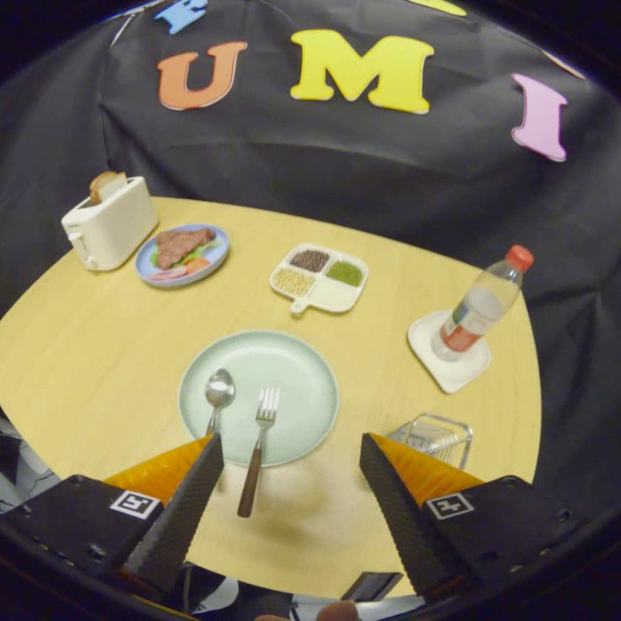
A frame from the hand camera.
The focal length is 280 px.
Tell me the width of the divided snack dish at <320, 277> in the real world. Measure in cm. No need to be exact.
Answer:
16 centimetres
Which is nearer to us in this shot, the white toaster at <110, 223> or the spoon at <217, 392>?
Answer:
the spoon
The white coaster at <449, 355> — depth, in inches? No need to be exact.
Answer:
15 inches
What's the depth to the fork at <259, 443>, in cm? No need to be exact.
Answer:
29 centimetres
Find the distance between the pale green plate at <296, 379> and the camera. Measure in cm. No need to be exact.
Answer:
36 centimetres
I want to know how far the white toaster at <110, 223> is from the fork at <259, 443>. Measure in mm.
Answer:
504 millimetres
